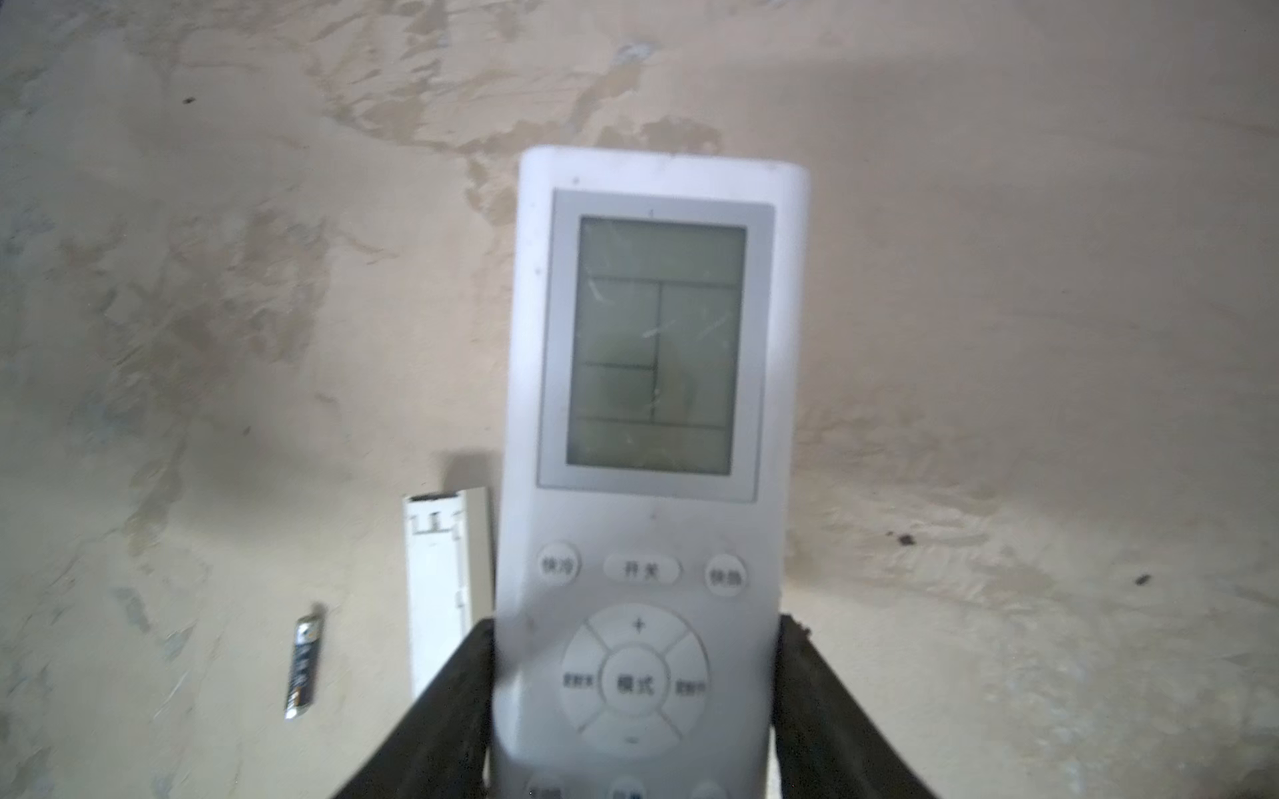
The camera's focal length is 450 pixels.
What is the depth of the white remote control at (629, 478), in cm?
7.9
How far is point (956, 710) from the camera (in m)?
0.154
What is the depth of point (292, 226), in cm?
26.0
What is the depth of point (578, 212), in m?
0.078
